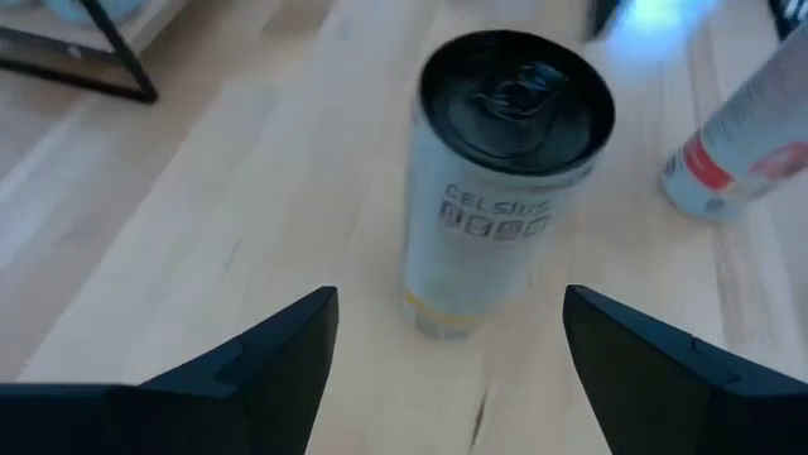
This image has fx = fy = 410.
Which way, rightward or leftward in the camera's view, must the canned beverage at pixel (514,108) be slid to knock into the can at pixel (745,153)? rightward
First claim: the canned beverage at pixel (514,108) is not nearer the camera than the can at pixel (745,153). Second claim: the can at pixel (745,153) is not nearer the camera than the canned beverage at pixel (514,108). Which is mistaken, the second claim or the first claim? the first claim
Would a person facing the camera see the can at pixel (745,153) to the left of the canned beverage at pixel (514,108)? yes
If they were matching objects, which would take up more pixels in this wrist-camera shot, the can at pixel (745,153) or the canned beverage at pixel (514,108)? the canned beverage
